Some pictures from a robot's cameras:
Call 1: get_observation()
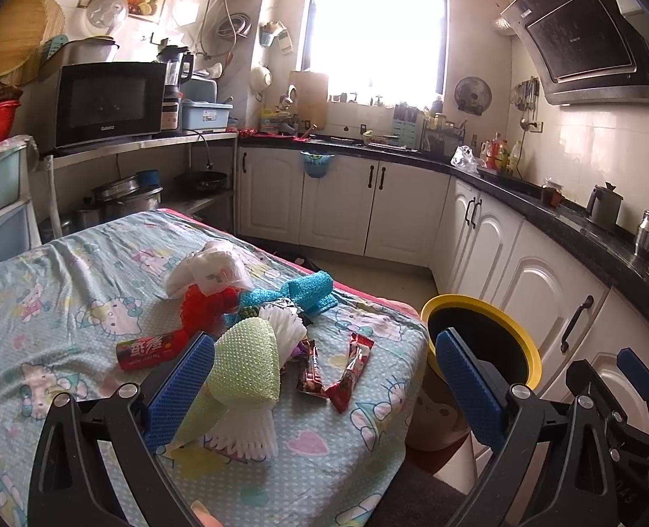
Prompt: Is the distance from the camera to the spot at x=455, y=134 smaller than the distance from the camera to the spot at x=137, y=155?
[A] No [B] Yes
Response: [A] No

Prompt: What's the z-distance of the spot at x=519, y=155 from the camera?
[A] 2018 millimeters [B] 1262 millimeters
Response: [B] 1262 millimeters

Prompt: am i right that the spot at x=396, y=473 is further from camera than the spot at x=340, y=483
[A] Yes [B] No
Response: [A] Yes

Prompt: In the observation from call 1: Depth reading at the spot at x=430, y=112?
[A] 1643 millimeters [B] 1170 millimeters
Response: [A] 1643 millimeters

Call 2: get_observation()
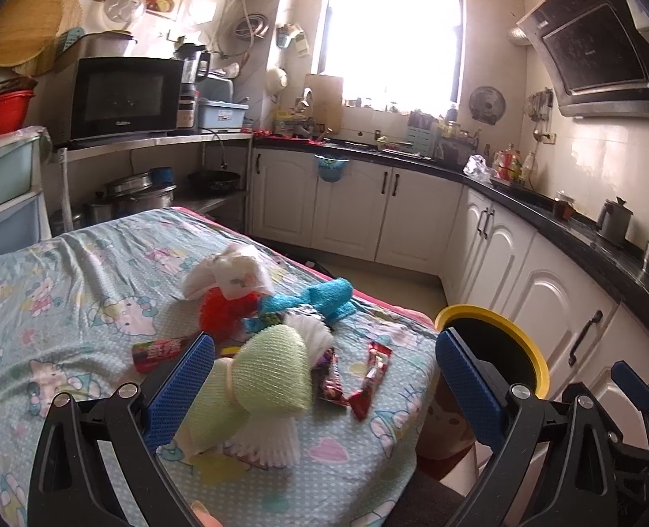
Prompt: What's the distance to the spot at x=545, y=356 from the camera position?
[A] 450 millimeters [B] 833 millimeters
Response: [A] 450 millimeters

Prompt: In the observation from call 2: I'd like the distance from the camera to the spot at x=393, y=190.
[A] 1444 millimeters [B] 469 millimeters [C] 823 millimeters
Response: [A] 1444 millimeters

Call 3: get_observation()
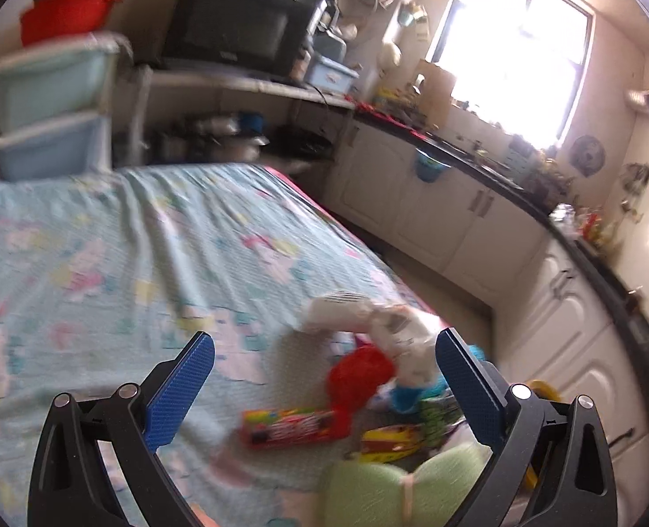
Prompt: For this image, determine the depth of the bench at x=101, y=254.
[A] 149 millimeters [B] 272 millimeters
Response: [B] 272 millimeters

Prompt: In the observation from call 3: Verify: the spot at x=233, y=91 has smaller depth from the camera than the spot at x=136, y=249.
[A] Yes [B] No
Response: [B] No

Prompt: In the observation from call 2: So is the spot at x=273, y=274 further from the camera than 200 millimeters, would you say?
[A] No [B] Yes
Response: [B] Yes

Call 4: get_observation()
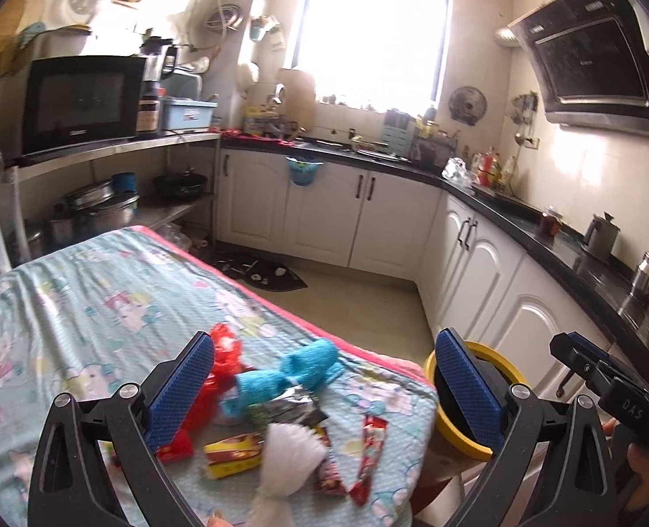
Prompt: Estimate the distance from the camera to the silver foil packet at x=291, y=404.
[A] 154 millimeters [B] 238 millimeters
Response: [B] 238 millimeters

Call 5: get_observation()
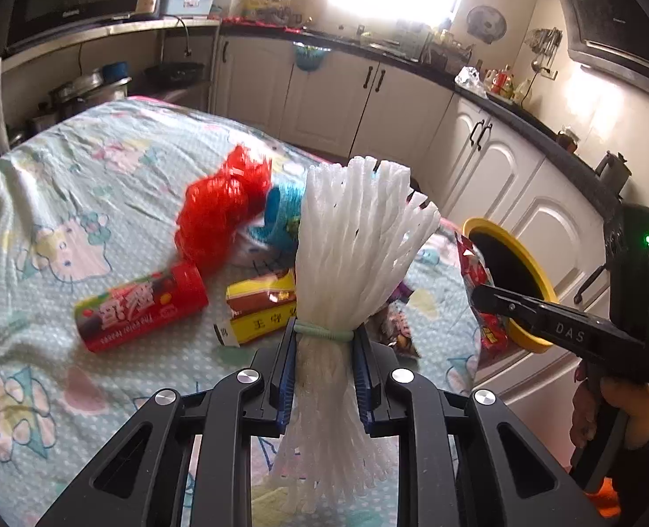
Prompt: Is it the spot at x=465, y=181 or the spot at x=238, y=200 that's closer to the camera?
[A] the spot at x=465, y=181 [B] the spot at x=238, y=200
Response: [B] the spot at x=238, y=200

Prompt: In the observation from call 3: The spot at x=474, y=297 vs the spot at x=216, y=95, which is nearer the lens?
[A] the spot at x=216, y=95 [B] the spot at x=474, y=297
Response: [A] the spot at x=216, y=95

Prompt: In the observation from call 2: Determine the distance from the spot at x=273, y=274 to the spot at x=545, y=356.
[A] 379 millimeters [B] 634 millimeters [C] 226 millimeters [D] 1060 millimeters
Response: [B] 634 millimeters

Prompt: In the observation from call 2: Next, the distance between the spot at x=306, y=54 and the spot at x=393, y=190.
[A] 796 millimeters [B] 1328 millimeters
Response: [B] 1328 millimeters

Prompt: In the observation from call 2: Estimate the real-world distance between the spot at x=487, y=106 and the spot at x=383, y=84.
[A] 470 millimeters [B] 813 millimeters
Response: [B] 813 millimeters

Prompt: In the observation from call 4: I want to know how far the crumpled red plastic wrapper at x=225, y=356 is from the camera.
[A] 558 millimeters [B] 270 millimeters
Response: [B] 270 millimeters

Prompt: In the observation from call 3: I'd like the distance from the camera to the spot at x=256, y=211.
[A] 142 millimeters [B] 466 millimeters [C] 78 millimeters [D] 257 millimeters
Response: [B] 466 millimeters

